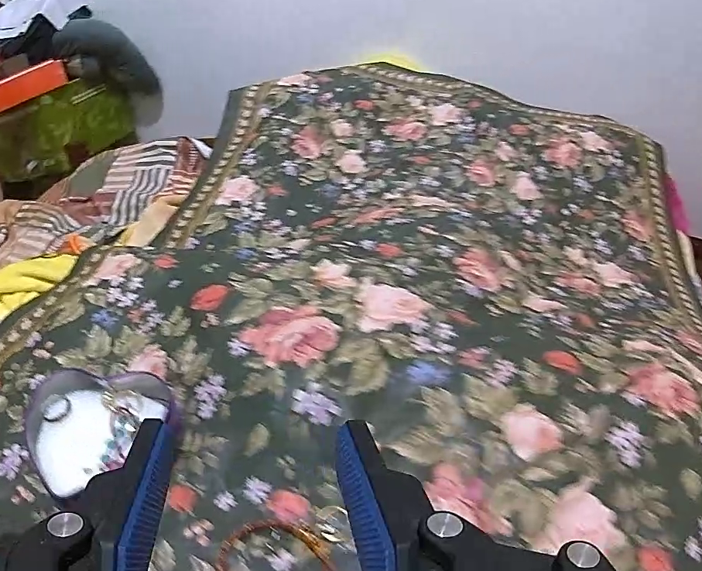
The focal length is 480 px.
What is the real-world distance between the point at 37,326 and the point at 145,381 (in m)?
0.17

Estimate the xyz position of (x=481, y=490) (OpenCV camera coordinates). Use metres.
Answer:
(0.075, 0.108, 0.237)

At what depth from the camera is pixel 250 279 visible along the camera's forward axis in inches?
14.33

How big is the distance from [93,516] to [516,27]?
154.0 centimetres

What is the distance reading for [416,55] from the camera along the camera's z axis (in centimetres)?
138.3

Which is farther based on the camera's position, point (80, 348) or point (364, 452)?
point (80, 348)

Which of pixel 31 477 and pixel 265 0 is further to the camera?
pixel 265 0

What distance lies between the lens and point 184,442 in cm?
27.6

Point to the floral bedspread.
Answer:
[496,270]

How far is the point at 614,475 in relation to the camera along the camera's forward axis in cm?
20.9

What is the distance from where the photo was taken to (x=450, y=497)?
0.24 m

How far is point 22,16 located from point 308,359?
65.67 inches

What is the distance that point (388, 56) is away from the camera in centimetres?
140.6

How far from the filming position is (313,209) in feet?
2.05

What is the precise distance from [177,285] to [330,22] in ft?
4.29

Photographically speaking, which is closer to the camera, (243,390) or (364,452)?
(364,452)

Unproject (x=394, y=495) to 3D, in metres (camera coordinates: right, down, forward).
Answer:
(0.010, 0.042, 0.091)

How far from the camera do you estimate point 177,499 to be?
242 mm
